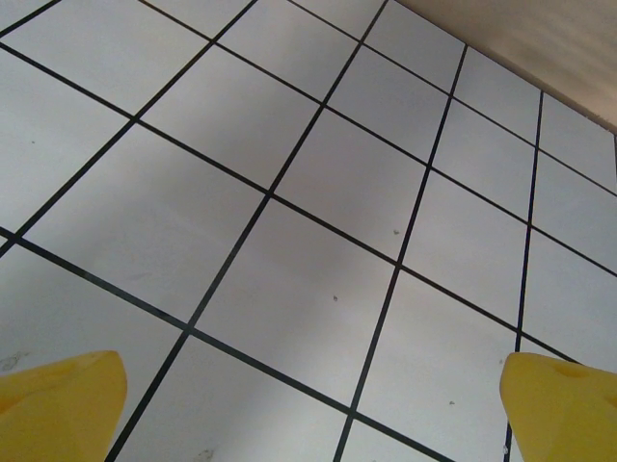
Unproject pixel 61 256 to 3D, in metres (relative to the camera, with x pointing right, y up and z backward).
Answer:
(-0.127, -0.012, -0.196)

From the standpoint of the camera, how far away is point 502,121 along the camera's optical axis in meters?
0.371

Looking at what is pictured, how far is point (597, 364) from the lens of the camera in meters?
0.276

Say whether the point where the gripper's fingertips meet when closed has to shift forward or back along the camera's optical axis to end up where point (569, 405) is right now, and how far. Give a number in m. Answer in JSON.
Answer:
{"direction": "back", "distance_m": 0.022}

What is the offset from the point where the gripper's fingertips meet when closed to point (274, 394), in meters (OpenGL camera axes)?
(-0.018, -0.050, -0.106)

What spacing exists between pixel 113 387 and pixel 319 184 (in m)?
0.201

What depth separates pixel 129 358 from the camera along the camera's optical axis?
186mm

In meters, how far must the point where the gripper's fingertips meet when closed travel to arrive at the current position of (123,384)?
0.047

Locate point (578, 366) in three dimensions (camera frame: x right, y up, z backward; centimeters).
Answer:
(6.0, -2.9, -8.3)

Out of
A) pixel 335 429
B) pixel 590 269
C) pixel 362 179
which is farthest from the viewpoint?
pixel 590 269

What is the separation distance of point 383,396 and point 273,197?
5.45 inches

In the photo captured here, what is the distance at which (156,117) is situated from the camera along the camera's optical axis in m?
0.251

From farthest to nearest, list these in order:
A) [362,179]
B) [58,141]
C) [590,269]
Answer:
1. [590,269]
2. [362,179]
3. [58,141]

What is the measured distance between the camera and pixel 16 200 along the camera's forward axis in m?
0.202

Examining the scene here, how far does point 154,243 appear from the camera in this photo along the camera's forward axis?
214 mm

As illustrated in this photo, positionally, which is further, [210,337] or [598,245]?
[598,245]

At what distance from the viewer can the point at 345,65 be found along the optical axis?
0.336 metres

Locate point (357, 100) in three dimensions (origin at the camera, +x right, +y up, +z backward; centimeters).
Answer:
(4.2, 11.1, -31.9)

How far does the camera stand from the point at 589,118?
0.438 metres

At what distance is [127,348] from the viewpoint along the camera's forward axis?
0.187 m

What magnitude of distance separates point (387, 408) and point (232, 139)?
19.6cm

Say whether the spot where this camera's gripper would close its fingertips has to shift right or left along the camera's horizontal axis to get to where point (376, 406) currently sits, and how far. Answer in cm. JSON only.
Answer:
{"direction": "right", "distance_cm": 3.8}

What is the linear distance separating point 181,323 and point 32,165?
0.124m

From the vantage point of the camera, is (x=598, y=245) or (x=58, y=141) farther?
(x=598, y=245)

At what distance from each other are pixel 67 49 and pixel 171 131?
91mm

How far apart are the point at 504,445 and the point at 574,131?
34.1cm
